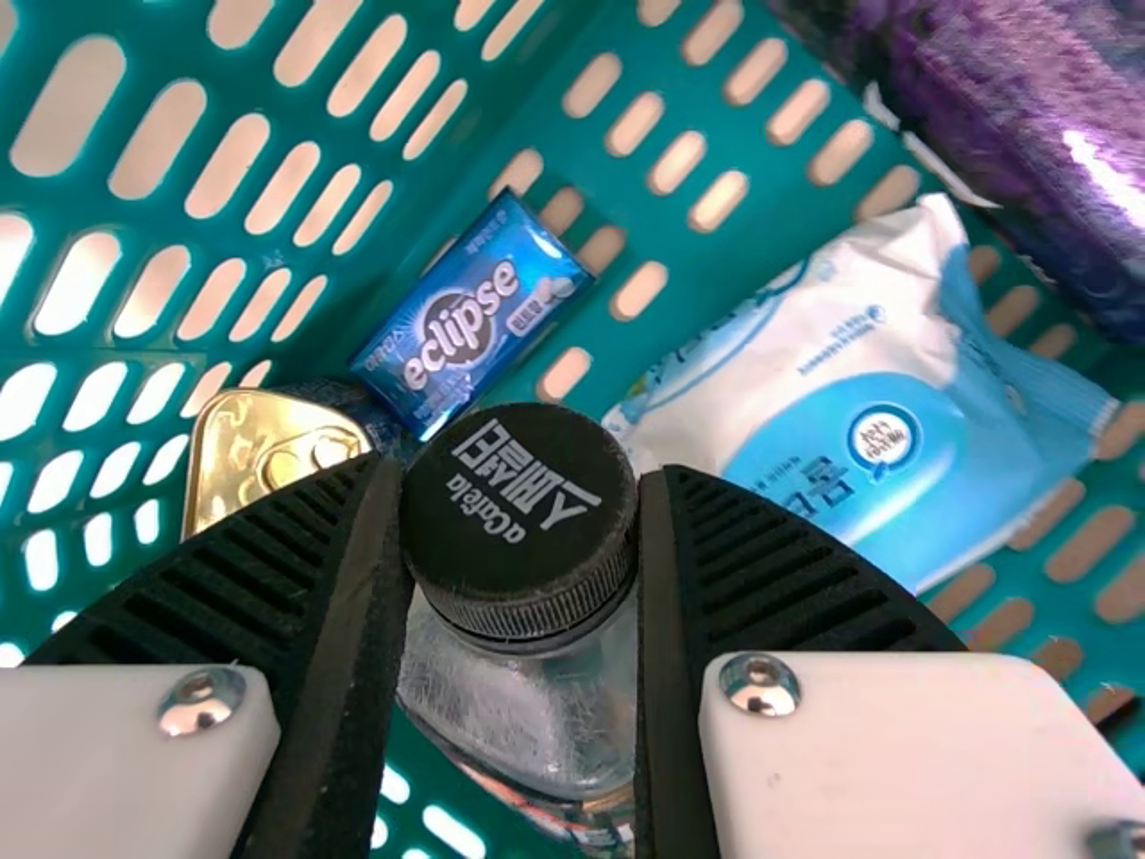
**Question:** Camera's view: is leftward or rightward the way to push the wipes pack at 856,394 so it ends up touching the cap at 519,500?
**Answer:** leftward

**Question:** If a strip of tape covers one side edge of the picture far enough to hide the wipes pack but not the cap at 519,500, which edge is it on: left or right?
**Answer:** right

